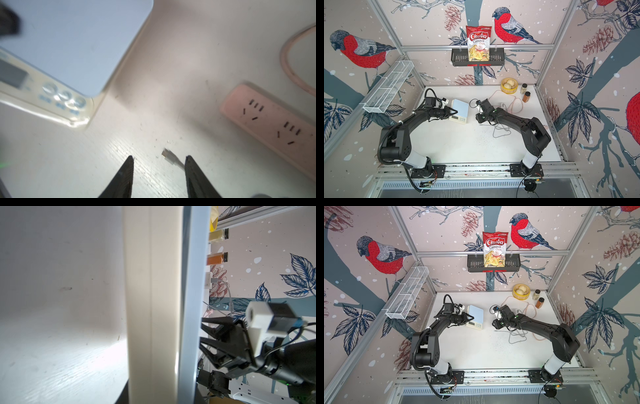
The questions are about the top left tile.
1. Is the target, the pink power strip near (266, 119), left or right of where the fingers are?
right
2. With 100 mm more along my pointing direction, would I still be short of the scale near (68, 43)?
No.
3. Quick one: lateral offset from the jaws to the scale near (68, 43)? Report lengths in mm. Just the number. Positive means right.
-95
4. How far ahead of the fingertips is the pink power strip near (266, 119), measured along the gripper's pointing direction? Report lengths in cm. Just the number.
5.0
